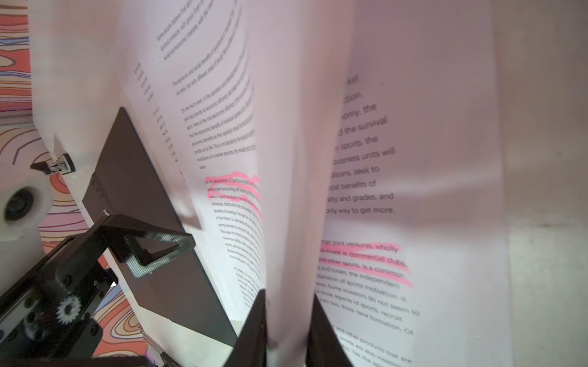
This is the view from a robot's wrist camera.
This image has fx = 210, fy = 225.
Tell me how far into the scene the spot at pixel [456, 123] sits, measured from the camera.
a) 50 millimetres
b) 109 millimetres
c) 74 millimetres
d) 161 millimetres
c)

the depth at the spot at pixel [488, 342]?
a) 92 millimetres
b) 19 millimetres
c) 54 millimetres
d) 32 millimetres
a)

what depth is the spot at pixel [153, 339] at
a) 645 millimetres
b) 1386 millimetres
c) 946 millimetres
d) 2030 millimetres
a)

